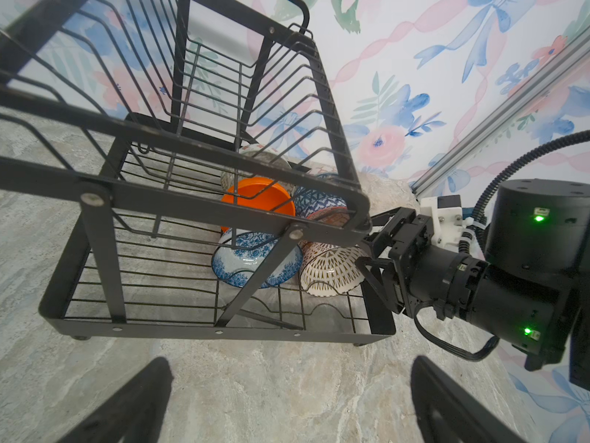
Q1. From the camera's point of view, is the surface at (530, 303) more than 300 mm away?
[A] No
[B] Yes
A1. A

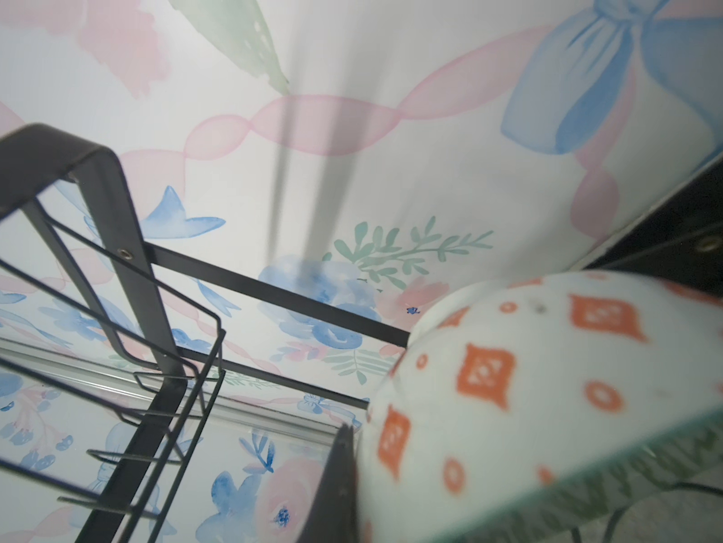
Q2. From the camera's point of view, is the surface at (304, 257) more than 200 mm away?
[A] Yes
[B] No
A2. A

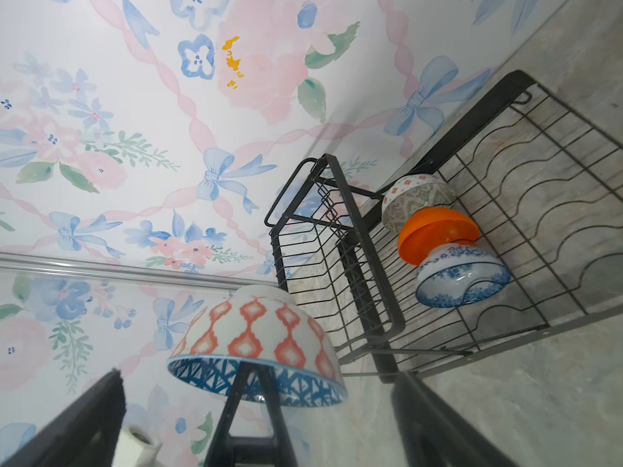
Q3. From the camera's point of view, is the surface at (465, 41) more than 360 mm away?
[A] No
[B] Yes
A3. B

